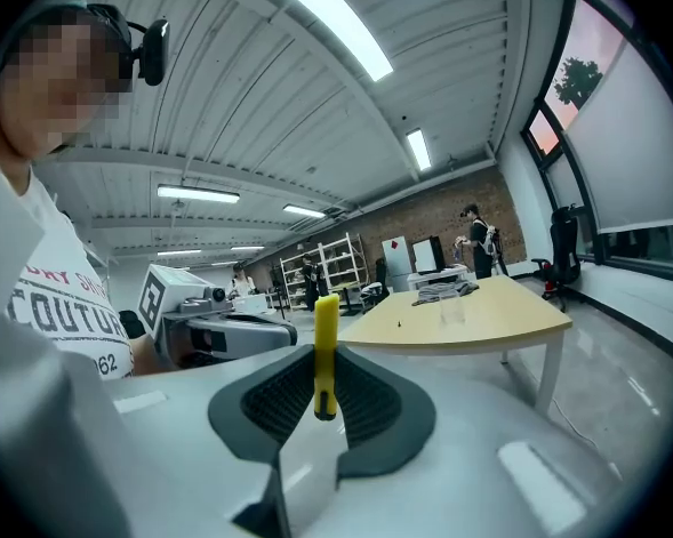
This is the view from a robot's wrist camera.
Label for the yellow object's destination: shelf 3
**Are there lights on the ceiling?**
Yes, there are several long lights on the ceiling.

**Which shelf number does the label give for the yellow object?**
The label gives shelf 3.

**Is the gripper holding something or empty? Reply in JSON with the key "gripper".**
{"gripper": "holding something"}

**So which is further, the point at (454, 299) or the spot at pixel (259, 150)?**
The spot at pixel (259, 150)

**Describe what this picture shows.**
A gripper holds a thin yellow object in a large room with a table, shelves, office chairs, a brick wall and a few people.

